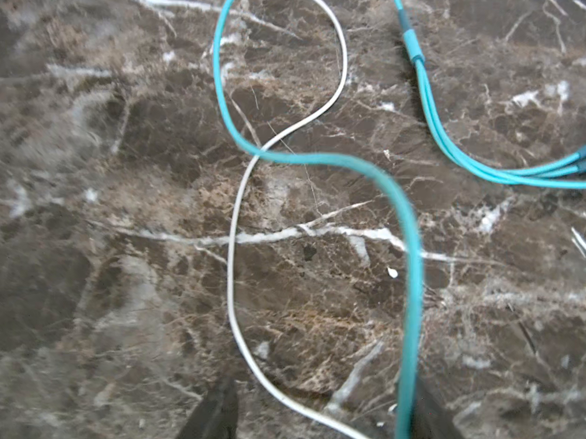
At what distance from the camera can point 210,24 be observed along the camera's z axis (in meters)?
0.239

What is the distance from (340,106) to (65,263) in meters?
0.192

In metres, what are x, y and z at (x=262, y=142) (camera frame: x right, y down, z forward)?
(-0.019, -0.048, 0.208)

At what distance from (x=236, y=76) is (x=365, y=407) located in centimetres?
21.1

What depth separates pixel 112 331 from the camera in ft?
0.594

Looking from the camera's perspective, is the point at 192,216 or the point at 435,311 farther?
the point at 192,216

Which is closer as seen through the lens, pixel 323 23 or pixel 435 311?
pixel 435 311

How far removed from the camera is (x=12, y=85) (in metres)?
0.233

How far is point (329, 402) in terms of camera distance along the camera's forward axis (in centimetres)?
16.3

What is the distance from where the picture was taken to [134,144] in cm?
21.4

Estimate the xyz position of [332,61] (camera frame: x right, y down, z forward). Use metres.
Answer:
(0.030, -0.107, 0.224)

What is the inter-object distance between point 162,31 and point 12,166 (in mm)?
130

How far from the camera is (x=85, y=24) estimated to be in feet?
0.805

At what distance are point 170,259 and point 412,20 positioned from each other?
0.233 meters

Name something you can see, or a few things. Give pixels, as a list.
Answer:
- teal cable (415,276)

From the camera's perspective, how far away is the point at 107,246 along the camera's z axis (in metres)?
0.195

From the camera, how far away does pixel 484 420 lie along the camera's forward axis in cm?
15.5

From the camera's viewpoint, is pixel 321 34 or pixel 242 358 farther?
pixel 321 34
